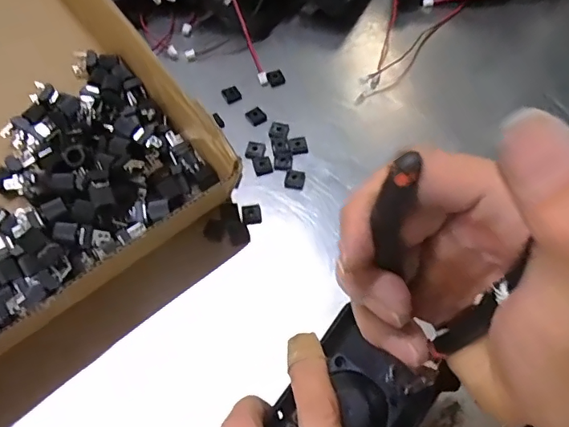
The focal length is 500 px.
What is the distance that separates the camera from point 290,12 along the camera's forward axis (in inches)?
17.53

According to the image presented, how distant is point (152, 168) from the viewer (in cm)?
32.4

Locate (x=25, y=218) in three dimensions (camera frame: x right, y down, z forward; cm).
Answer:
(-15.7, 0.3, 29.2)

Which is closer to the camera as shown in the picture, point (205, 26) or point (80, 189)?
point (80, 189)

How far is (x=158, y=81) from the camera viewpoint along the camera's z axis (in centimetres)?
33.6

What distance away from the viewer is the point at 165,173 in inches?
12.68

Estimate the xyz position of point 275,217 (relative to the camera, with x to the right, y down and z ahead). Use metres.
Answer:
(-0.006, 0.003, 0.344)

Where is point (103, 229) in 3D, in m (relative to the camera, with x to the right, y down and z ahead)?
(-0.111, 0.010, 0.301)

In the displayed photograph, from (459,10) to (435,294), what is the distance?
34.6 centimetres

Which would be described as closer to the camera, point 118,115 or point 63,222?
point 63,222

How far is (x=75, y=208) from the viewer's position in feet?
0.984

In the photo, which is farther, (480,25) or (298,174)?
(480,25)

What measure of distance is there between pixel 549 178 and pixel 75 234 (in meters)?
0.259

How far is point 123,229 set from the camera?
30.2cm

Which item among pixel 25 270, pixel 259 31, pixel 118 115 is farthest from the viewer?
pixel 259 31

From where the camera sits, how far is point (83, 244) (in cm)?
29.6

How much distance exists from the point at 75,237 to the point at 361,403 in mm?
189

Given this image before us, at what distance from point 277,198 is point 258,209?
0.016 meters

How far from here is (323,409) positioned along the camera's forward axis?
0.725 feet

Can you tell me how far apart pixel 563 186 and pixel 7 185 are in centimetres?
30.8

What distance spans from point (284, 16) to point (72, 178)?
24.6cm

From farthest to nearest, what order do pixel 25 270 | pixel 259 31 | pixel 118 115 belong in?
pixel 259 31
pixel 118 115
pixel 25 270

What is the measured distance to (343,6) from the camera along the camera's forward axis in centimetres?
44.8
